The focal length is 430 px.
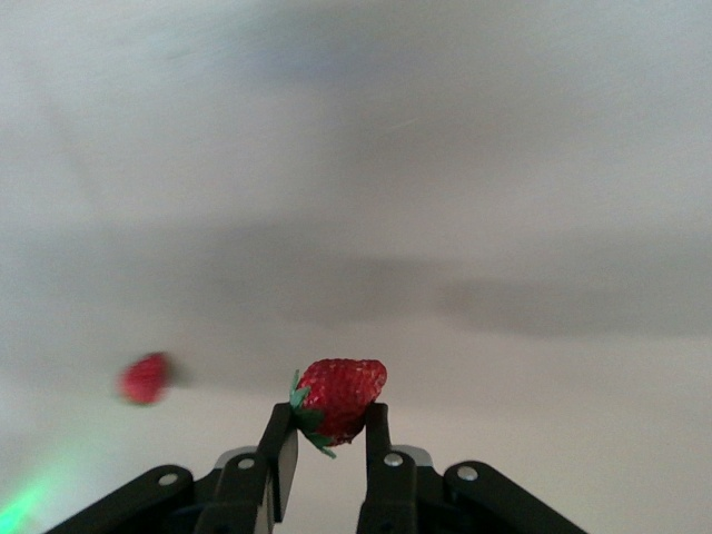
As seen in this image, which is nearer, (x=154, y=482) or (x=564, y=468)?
(x=154, y=482)

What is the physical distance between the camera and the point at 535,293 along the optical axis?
0.664 ft

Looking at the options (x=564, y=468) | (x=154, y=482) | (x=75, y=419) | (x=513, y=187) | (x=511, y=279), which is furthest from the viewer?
(x=75, y=419)

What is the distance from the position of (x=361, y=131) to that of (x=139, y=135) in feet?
0.39

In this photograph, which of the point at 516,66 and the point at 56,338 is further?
the point at 56,338

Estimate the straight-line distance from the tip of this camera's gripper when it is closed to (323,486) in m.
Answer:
0.22

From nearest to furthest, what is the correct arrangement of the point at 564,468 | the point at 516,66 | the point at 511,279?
1. the point at 516,66
2. the point at 511,279
3. the point at 564,468

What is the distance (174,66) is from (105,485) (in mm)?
486

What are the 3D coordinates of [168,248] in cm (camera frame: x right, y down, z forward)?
(-11.4, -1.2, 25.8)

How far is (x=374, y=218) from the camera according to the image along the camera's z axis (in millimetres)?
207

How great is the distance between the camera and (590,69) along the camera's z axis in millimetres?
151

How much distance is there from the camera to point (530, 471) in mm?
267

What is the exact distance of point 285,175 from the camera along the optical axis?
0.21 metres

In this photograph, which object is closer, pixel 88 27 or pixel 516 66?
pixel 516 66

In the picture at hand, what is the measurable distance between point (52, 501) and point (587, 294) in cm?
68.1

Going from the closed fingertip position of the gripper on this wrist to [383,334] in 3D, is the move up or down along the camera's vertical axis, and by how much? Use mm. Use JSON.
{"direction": "up", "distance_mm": 23}

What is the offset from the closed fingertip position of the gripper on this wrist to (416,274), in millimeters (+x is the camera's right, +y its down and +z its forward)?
(40, -57, 53)

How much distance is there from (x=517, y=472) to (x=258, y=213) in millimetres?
225

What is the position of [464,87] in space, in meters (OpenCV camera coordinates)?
(0.041, -0.070, 0.165)

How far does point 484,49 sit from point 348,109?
5.8cm

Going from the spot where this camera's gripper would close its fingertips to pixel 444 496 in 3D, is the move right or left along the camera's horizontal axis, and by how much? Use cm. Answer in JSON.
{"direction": "right", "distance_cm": 3.2}

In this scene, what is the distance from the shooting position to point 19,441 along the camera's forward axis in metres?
0.48

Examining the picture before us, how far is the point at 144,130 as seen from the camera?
0.22 metres

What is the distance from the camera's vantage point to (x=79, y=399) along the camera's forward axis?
39.0 centimetres

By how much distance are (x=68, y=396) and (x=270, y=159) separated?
337 mm

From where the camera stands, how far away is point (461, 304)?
8.58 inches

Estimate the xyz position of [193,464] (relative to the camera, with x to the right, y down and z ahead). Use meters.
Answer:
(-0.152, 0.179, 0.391)
